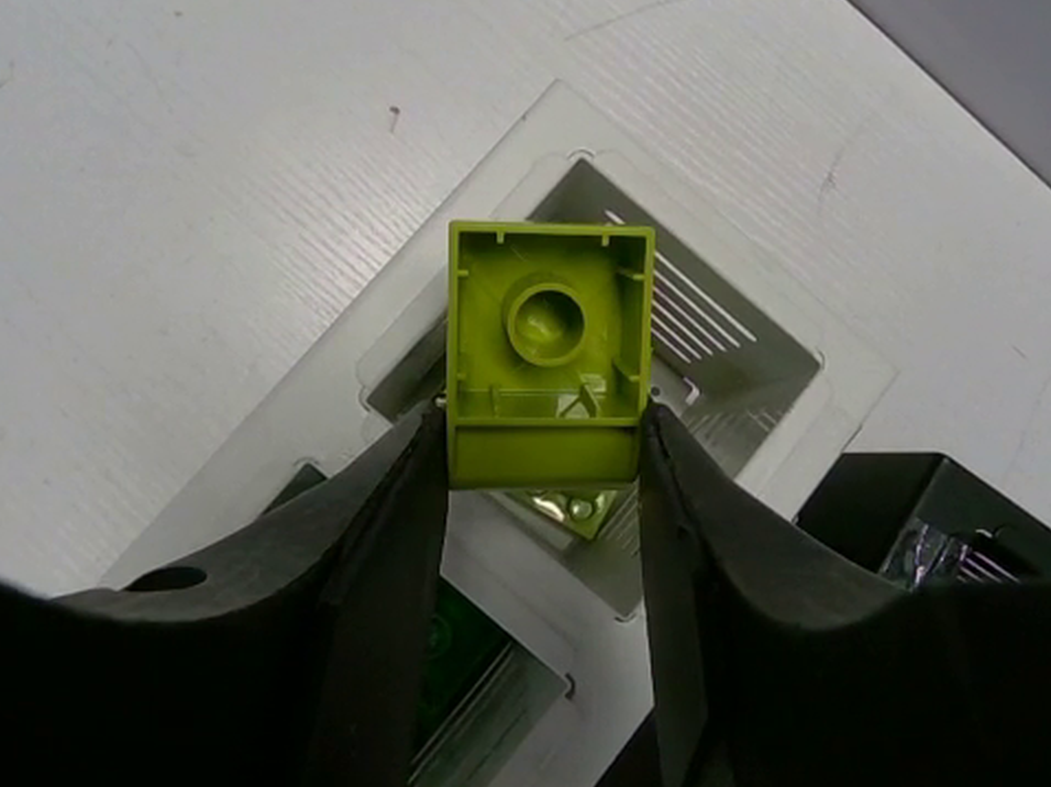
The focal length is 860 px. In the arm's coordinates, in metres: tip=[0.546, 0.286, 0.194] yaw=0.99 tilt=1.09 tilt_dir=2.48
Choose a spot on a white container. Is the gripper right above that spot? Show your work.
White container: pixel (764, 374)
Going straight down, the gripper lands at: (544, 423)
Gap right in the picture ≈ 0.066 m
Gap up in the picture ≈ 0.021 m
Picture right, in the arm's axes = (cos(yaw), sin(yaw)) = (cos(0.99), sin(0.99)) = (0.549, 0.836)
Picture up, in the arm's axes = (-sin(yaw), cos(yaw)) = (-0.836, 0.549)
Move = gap right × picture right + gap up × picture up = 0.066 × (0.549, 0.836) + 0.021 × (-0.836, 0.549) = (0.019, 0.067) m
Goal = tip + move = (0.546, 0.286) + (0.019, 0.067) = (0.565, 0.353) m
Distance to move = √(0.019² + 0.067²) = 0.070 m
Lined up (within 0.02 m)? 0.070 ≥ 0.02, so no
